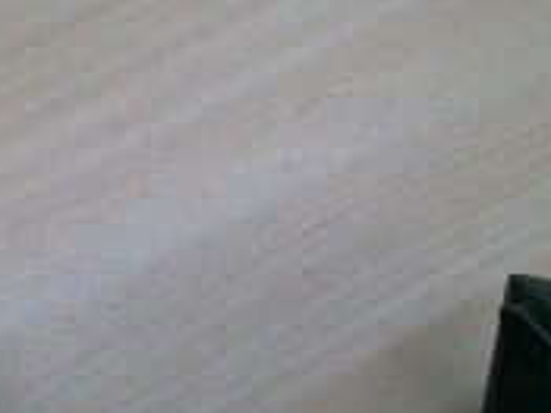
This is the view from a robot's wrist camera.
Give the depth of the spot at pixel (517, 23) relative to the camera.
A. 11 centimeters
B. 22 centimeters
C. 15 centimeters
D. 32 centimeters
C. 15 centimeters

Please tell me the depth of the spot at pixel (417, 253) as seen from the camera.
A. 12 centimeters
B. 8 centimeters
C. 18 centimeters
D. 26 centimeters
A. 12 centimeters

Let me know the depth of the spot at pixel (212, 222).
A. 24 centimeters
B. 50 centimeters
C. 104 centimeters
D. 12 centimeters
D. 12 centimeters

